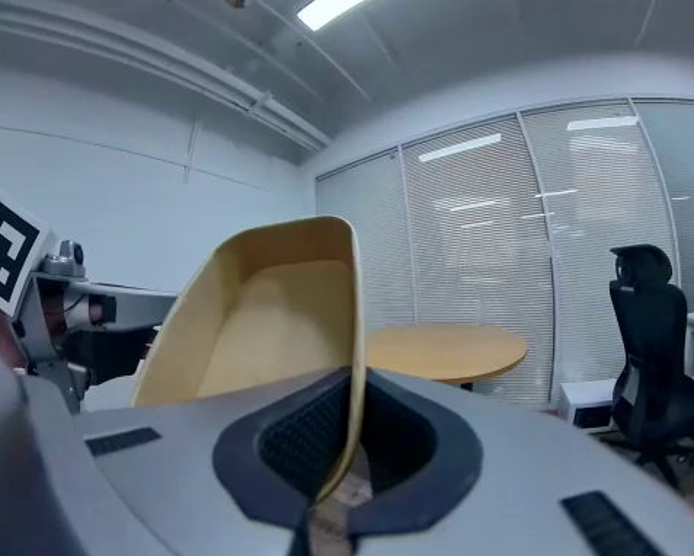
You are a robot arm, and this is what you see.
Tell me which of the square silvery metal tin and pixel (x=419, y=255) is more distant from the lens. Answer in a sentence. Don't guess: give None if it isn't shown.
None
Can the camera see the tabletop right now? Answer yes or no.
yes
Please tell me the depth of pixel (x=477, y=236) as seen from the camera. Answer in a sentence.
I'd estimate 153cm.
